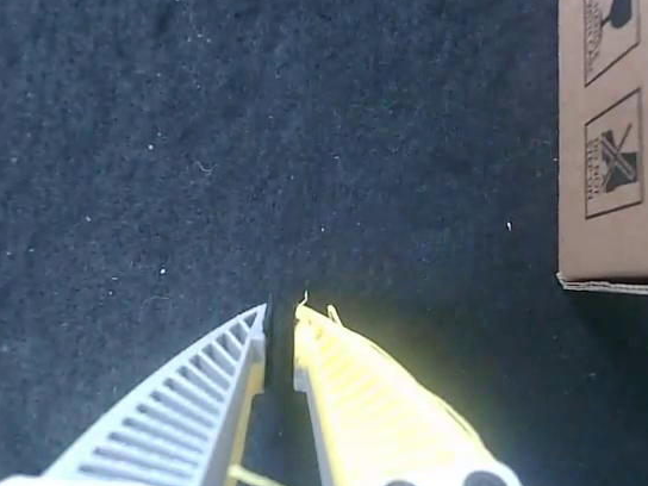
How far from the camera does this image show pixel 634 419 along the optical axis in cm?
15.1

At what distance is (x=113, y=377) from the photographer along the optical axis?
160mm

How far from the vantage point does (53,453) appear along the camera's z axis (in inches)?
6.33

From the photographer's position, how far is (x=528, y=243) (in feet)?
0.51

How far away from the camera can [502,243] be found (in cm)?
15.6

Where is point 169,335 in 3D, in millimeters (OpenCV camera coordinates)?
(-45, 27, 159)

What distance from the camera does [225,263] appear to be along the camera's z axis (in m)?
0.16

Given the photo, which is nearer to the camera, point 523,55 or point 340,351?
point 340,351

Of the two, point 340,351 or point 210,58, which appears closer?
point 340,351

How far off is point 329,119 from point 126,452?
0.11m

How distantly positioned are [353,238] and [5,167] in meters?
0.11

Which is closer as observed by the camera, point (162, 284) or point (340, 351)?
point (340, 351)

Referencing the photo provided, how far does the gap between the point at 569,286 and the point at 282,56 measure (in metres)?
0.11

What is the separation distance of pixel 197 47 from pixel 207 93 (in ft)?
0.05

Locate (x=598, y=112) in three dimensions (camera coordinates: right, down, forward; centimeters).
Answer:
(6.7, -3.2, 13.2)

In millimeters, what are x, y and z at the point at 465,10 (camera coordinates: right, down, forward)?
(42, -70, 162)

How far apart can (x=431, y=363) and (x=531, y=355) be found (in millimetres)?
28

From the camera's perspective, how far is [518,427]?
0.15 meters

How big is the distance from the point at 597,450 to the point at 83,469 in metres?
0.13

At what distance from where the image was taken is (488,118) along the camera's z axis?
0.522 feet

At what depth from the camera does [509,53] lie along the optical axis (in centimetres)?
16.0
